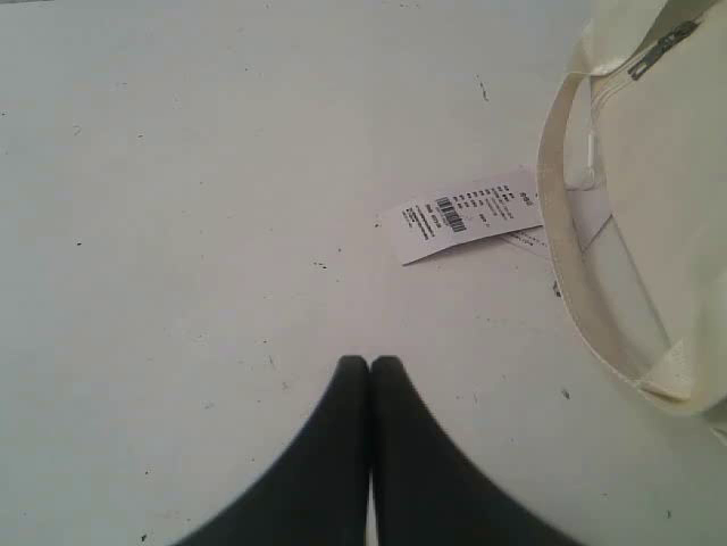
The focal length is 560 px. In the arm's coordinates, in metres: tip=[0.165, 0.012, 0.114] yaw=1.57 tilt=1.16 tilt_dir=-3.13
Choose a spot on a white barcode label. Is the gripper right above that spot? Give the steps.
White barcode label: at (495, 205)
Going straight down, the gripper lands: below the picture
Error right in the picture ≈ 0.082 m
Error up in the picture ≈ 0.213 m
Picture right, in the arm's axes = (cos(yaw), sin(yaw)) = (cos(1.57), sin(1.57)) = (0.001, 1.000)
Picture up, in the arm's axes = (-sin(yaw), cos(yaw)) = (-1.000, 0.001)
Move = error right * picture right + error up * picture up = 0.082 * (0.001, 1.000) + 0.213 * (-1.000, 0.001) = (-0.213, 0.082) m
New position = tip + move = (0.165, 0.012) + (-0.213, 0.082) = (-0.048, 0.094) m
Distance to move = sqrt((-0.213)^2 + 0.082^2) = 0.228 m
Lined up (within 0.02 m)? 0.228 >= 0.02, so no
